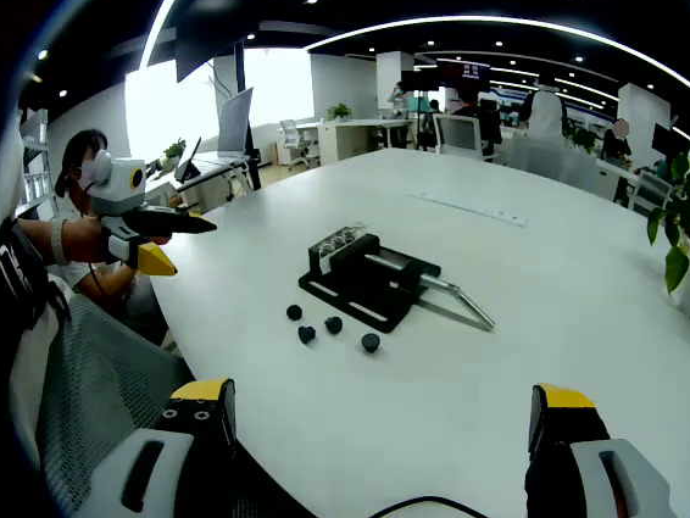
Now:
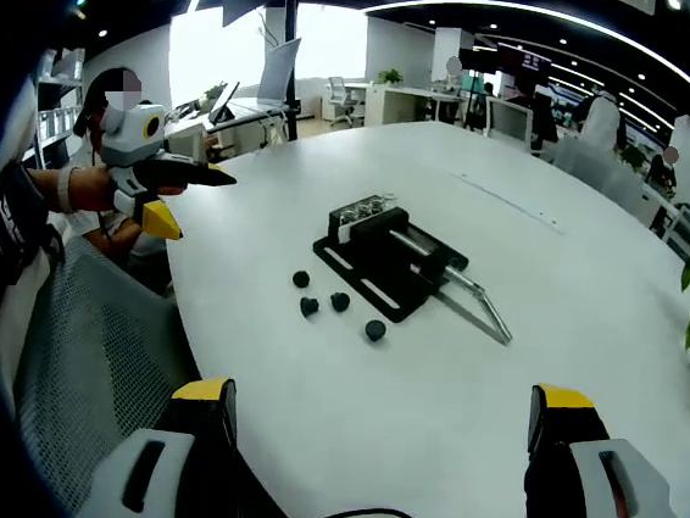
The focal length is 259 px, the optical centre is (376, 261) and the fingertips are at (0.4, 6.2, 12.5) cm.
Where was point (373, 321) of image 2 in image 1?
[367, 335]
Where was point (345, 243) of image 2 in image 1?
[327, 273]
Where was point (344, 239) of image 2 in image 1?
[326, 270]
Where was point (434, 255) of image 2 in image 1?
[408, 268]
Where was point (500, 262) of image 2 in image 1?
[470, 265]
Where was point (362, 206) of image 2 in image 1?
[337, 238]
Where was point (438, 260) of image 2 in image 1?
[413, 272]
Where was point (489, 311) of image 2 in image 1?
[468, 305]
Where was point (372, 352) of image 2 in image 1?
[370, 363]
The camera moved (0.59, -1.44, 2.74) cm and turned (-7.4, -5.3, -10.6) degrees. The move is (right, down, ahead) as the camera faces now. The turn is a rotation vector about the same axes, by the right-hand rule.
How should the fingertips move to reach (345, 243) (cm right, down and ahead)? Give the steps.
Same point in image 1: (327, 273)
Lens distortion: small
Without the rotation = (327, 273) rotated by (7.4, 5.3, 10.6) degrees = (353, 233)
Shift in y = 233 - 243 = -10 px
Pixels from centre = 233 - 261 = -28 px
Depth = (focal length * move down - pixels from centre * move ahead) / shift = (259 * (-1.44) - (-28) * 2.74) / (-10) = (-372.96 - (-76.72)) / (-10) = -296.24 / (-10) = 29.6 cm
Right of the camera = (x - centre x) * depth / focal length = (345 - 376) * 29.6 / 259 = -3.5 cm
Down from the camera = (y - centre y) * depth / focal length = (243 - 261) * 29.6 / 259 = -2.1 cm
Offset = (right, down, depth) - fingertips = (-3.5, -2.1, 29.6) - (0.4, 6.2, 12.5) = (-3.9, -8.3, 17.1) cm
Would closing now pinch that exact spot? no
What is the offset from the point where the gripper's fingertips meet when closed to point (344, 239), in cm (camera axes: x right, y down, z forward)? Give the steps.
Same point in image 1: (326, 270)
Lens distortion: too large to triangulate
Estimated depth: about 29.0 cm
Right of the camera = (x - centre x) * depth / focal length = (344 - 376) * 29.0 / 259 = -3.6 cm
Down from the camera = (y - centre y) * depth / focal length = (239 - 261) * 29.0 / 259 = -2.5 cm
Offset = (right, down, depth) - fingertips = (-3.6, -2.5, 29.0) - (0.4, 6.2, 12.5) = (-4.0, -8.7, 16.5) cm
Would closing now pinch that exact spot? no
